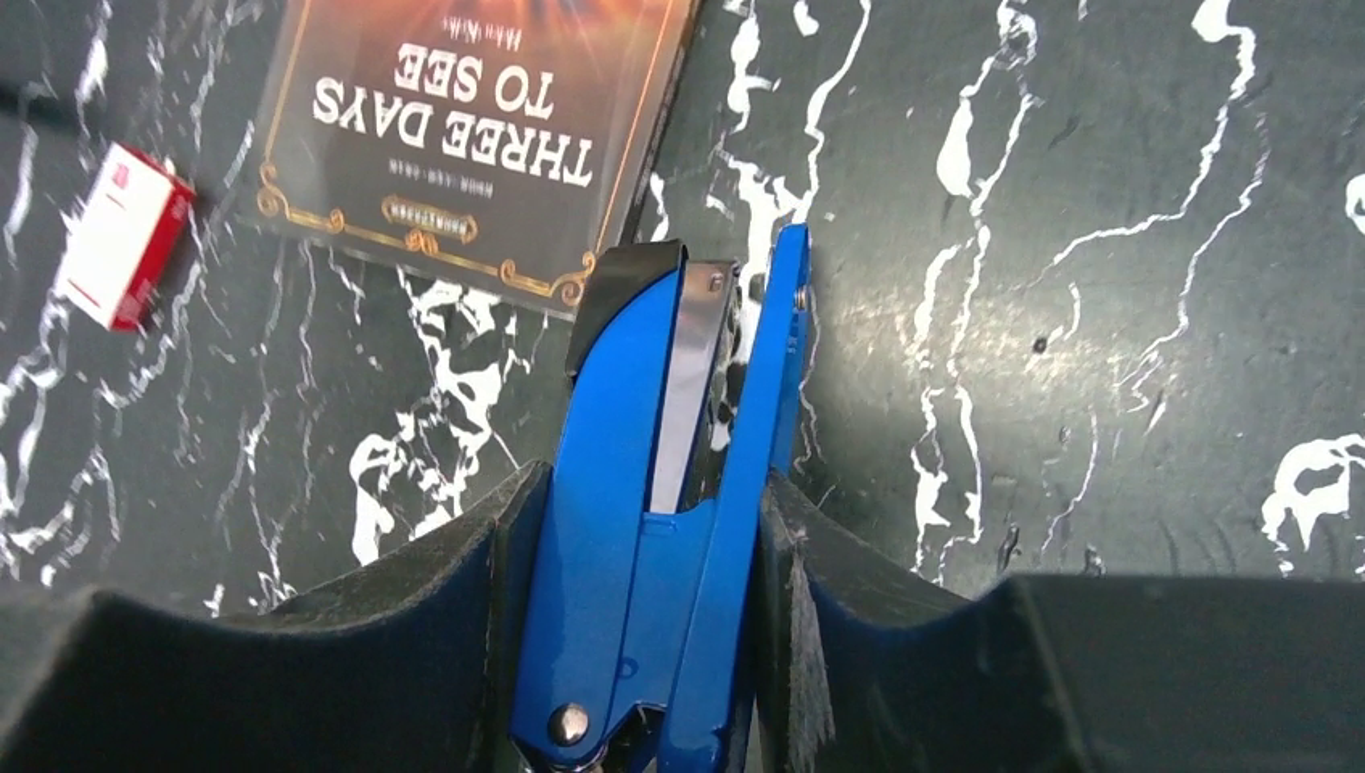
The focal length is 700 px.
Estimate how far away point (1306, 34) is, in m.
0.177
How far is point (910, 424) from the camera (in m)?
0.204
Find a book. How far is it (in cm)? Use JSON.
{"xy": [462, 113], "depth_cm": 24.1}
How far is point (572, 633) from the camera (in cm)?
11.6
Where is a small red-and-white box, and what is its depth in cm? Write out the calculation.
Location: (126, 234)
Edges: (88, 313), (157, 164)
Apparent size = √((157 − 88)² + (313 − 164)²) = 164 px
True size ≈ 7.0 cm
Distance = focal length × true size / apparent size = 700 × 7.0 / 164 = 29.9 cm
